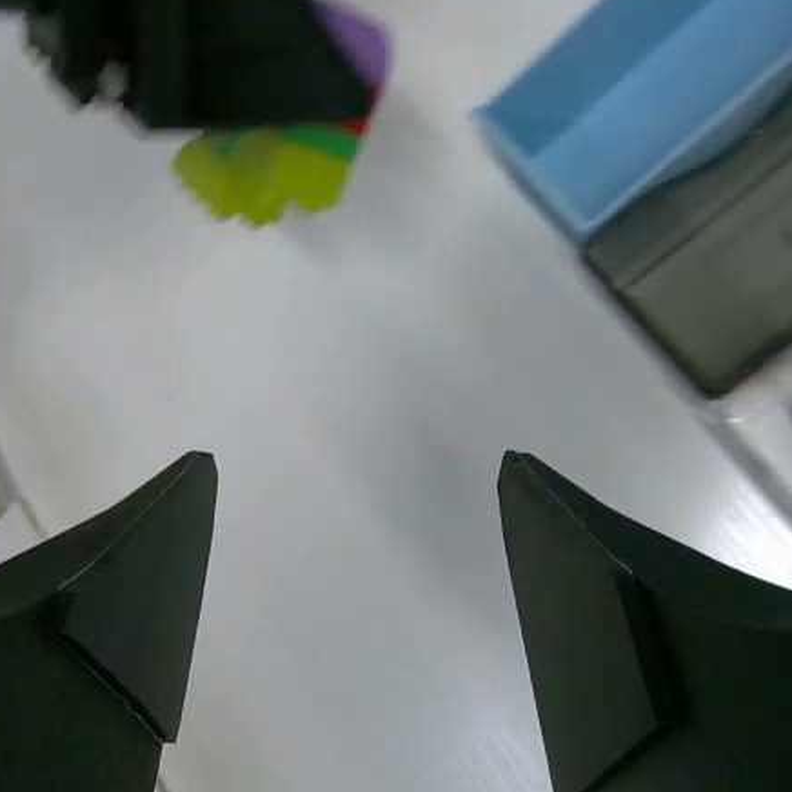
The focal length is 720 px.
[INFO] fingertips → the blue bin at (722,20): 31.3 cm
